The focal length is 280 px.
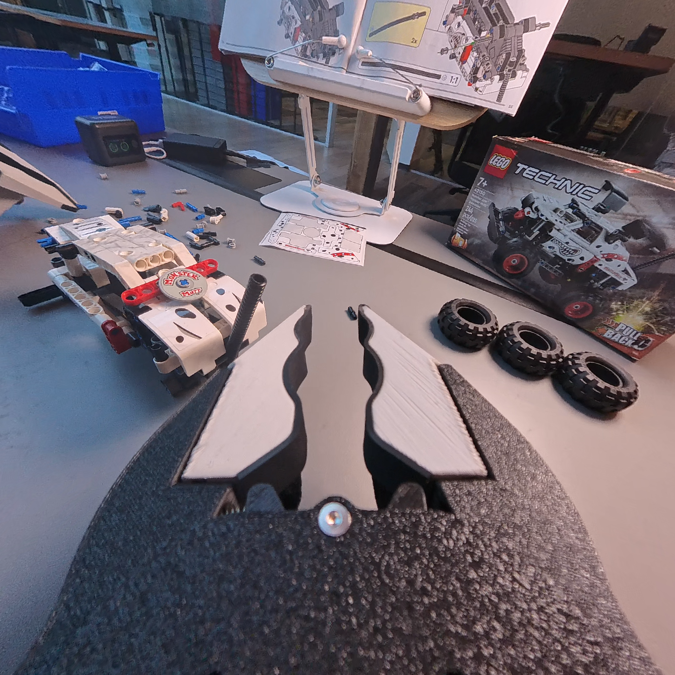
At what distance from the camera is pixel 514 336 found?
0.848 feet

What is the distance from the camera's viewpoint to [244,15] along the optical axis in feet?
1.170

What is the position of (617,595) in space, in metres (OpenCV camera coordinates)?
(0.149, 0.137, 0.150)

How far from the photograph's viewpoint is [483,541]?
0.049m

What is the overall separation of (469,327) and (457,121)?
0.233m

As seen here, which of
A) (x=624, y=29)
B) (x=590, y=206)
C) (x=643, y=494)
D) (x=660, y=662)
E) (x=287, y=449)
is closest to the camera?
(x=287, y=449)

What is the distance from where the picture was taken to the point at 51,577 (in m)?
0.126

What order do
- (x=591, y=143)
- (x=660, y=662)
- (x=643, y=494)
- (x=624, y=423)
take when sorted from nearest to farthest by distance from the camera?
(x=660, y=662)
(x=643, y=494)
(x=624, y=423)
(x=591, y=143)

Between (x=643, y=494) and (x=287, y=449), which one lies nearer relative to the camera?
(x=287, y=449)

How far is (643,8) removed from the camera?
6.657 feet

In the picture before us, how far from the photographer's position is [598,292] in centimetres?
30.0

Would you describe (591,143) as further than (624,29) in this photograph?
Yes

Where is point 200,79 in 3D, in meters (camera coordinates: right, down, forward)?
(-2.063, -3.895, 4.278)

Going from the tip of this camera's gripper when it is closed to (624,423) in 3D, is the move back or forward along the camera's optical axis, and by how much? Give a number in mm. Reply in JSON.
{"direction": "forward", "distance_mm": 82}

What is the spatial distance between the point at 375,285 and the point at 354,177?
8.324ft

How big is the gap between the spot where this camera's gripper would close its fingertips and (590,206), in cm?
31.1

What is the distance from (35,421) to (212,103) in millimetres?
5855

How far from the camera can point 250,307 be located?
5.07 inches

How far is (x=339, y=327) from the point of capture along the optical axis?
27.1cm

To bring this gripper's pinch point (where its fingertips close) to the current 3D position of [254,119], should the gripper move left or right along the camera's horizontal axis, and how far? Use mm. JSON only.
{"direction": "left", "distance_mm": 1250}

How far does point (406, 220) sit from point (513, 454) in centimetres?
47.6

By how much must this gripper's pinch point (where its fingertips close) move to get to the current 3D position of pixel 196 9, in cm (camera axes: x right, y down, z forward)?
(-185.3, -430.4, 357.4)

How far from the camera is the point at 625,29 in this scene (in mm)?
2100

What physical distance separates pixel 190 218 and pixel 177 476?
40.8 cm

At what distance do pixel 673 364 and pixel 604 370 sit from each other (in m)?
0.131

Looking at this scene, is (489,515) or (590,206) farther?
(590,206)

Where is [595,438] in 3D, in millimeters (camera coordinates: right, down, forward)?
(201, 79, 221)
